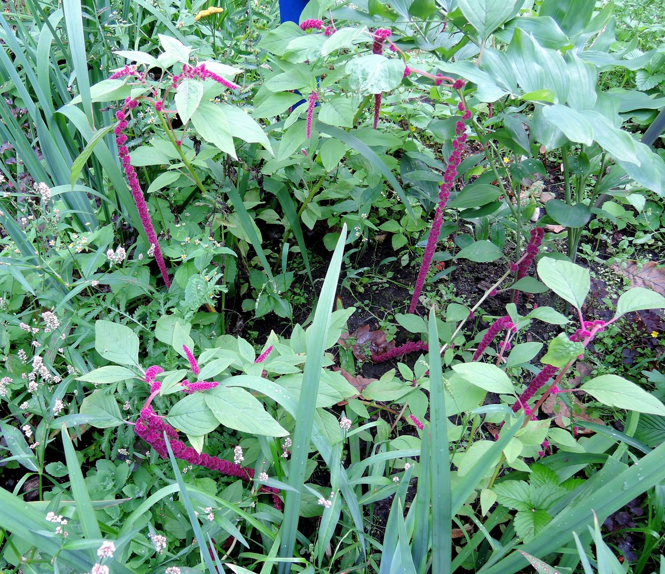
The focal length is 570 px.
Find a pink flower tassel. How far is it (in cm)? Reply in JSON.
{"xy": [441, 206], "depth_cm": 82.0}
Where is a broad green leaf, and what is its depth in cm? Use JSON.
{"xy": [241, 412], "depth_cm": 62.7}
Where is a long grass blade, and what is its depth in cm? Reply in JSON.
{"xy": [308, 403], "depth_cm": 61.5}
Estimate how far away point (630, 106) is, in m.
0.785
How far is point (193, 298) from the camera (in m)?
0.793
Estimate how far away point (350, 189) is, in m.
1.041
